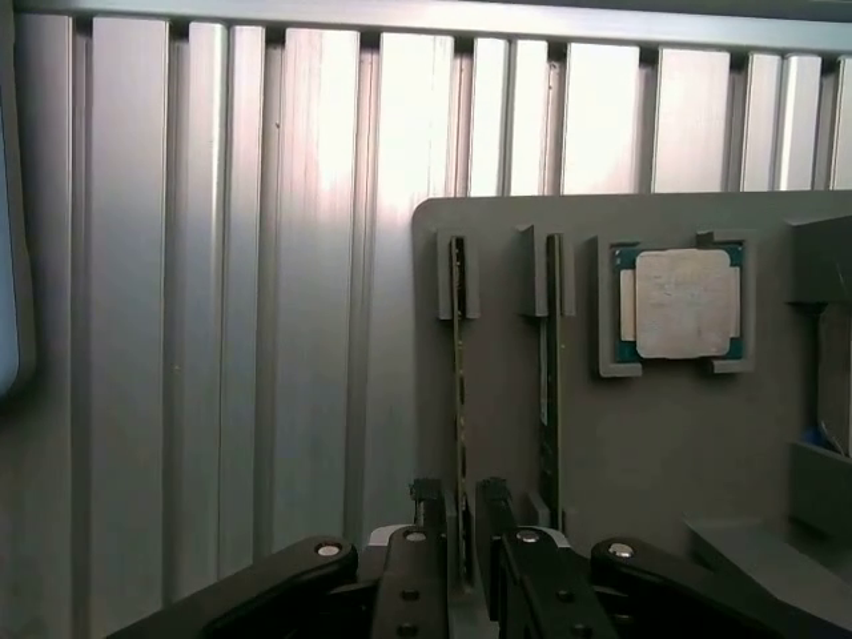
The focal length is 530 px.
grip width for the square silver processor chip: 4 cm
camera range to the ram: 21 cm
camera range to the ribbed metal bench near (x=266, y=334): 23 cm
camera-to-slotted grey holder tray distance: 22 cm
